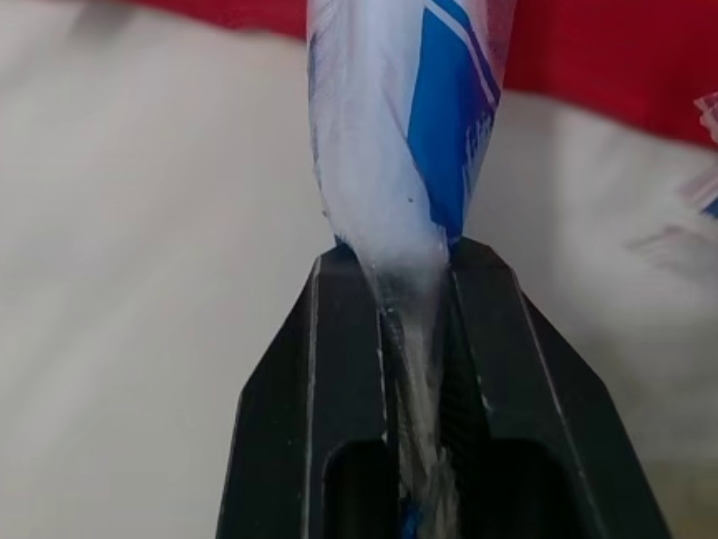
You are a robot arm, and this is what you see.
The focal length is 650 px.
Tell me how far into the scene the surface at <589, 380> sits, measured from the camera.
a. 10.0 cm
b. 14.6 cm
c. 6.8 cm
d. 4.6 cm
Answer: c. 6.8 cm
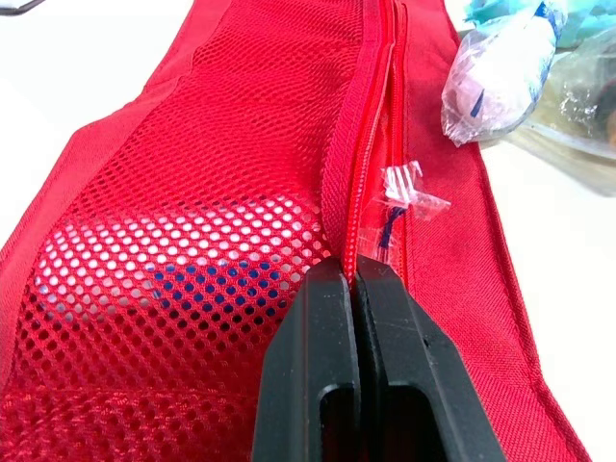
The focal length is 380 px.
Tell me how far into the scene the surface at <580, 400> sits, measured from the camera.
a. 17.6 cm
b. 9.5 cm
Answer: b. 9.5 cm
